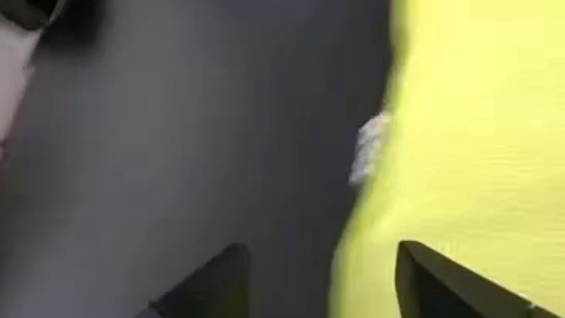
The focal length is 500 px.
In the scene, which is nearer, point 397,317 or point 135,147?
point 397,317

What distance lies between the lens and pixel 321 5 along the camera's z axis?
0.20m

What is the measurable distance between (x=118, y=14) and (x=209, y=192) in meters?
0.14

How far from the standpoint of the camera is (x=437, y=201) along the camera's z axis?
145 millimetres

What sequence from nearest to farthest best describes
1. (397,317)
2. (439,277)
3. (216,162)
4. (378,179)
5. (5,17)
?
(439,277), (397,317), (378,179), (216,162), (5,17)

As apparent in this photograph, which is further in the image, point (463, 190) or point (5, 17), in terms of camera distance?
point (5, 17)

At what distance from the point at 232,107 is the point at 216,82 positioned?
0.056 feet

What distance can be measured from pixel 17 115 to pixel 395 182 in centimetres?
23.0

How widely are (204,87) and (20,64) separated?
15.8cm

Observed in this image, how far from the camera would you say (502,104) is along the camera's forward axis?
0.488 feet

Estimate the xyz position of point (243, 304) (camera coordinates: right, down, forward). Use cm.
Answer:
(-0.7, 2.7, 9.2)

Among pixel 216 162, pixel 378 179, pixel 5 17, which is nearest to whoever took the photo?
pixel 378 179

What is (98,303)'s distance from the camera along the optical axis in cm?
19.7

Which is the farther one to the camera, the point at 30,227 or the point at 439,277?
the point at 30,227

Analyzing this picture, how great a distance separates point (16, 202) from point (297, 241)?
0.17 metres

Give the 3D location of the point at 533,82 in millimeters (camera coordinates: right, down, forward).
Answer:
(73, -22, 147)

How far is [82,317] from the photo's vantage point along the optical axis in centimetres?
19.9

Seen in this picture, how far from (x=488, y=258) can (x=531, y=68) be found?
0.190ft

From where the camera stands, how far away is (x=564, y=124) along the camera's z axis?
0.454 feet

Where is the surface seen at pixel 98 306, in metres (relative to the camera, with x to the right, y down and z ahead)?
(-0.074, 0.059, 0.197)

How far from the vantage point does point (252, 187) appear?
183mm

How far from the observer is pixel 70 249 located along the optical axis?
0.22 meters

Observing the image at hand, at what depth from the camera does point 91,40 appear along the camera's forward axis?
10.82 inches
